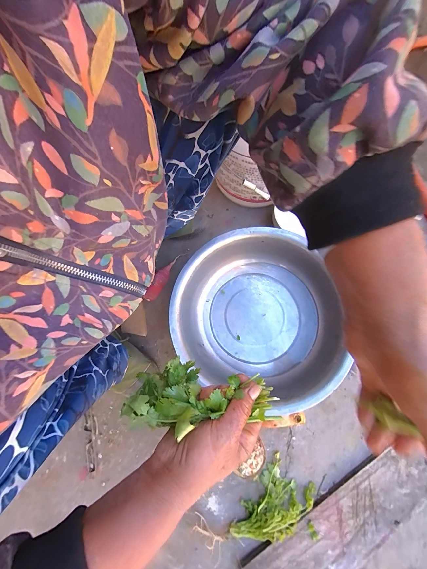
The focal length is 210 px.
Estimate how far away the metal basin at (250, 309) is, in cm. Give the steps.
Opposite edges: (270, 227), (270, 416)
Real span ≈ 39.9 cm
Apparent span = 416 - 227 = 189 px
Depth = focal length × real span / apparent span = 210 × 39.9 / 189 = 44.3 cm
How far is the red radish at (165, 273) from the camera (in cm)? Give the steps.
Opposite edges: (181, 253), (148, 301)
Real span ≈ 13.9 cm
Apparent span = √((181 - 148)² + (301 - 253)²) = 58 px
Depth = focal length × real span / apparent span = 210 × 13.9 / 58 = 50.3 cm
